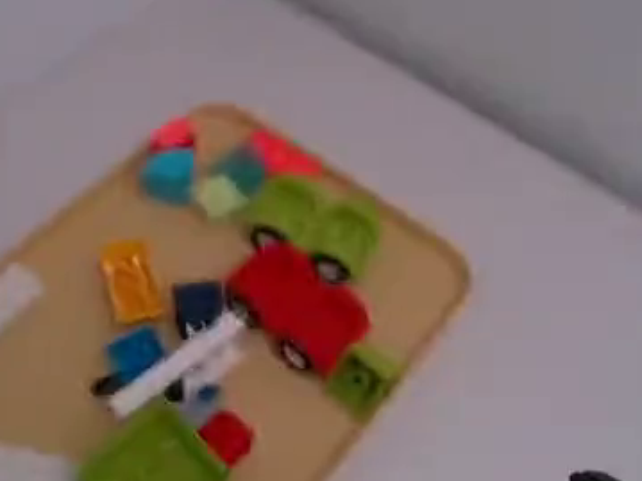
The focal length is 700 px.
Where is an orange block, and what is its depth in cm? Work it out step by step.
Position in the image: (129, 283)
Opposite edges: (106, 289), (154, 276)
Apparent span = √((154 - 106)² + (289 - 276)²) = 50 px
Real span ≈ 3.4 cm
Depth = focal length · real span / apparent span = 700 · 3.4 / 50 = 47.6 cm
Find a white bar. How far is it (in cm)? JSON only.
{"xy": [177, 367], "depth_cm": 42.2}
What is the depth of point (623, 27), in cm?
51.8
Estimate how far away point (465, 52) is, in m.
0.620
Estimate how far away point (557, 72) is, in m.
0.575
